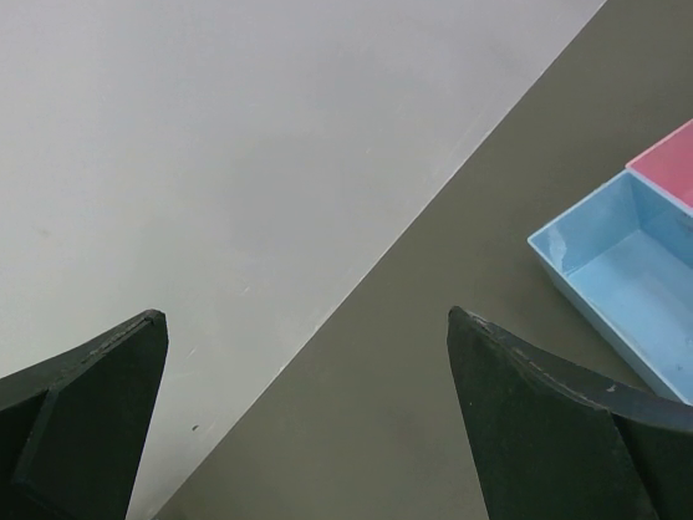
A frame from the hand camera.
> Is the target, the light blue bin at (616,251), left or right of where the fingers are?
That's right.
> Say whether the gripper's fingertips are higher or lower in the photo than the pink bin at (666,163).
The gripper's fingertips are lower in the photo.
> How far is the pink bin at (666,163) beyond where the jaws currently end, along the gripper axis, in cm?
It's 17 centimeters.
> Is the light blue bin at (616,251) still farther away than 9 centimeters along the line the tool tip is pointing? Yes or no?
Yes.
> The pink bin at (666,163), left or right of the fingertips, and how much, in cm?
Roughly 23 centimeters right for the pink bin at (666,163).
